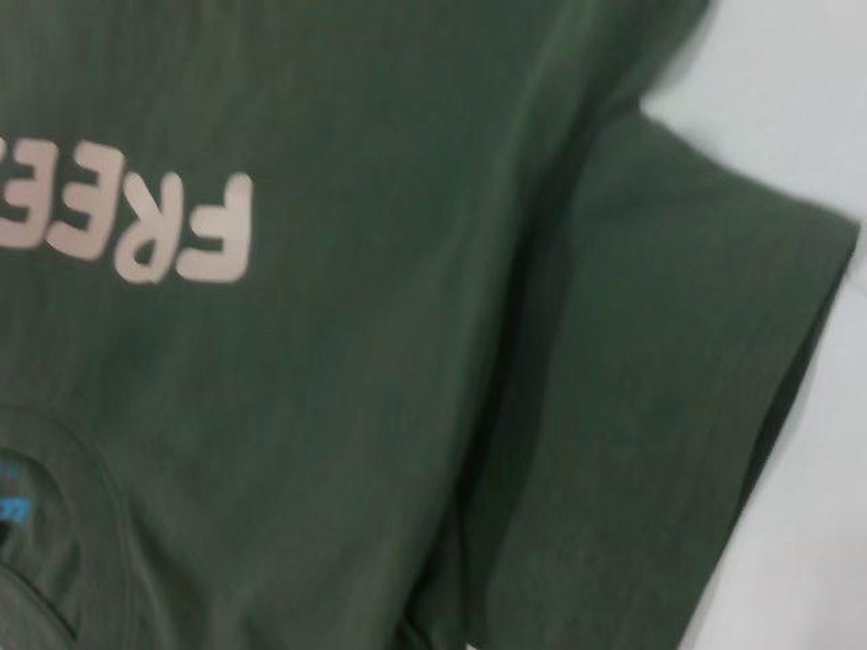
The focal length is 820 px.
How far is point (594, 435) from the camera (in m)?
0.283
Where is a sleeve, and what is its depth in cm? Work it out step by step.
Position in the image: (669, 301)
Edge pixels: (495, 370), (757, 474)
Size in pixels = sqrt((757 - 495)**2 + (474 - 370)**2) = 282 px
Physical size ~ 9.4 cm
Depth = focal length * physical size / size in pixels = 820 * 9.4 / 282 = 27.3 cm
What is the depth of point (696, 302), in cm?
28.2
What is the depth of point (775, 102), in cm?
29.2
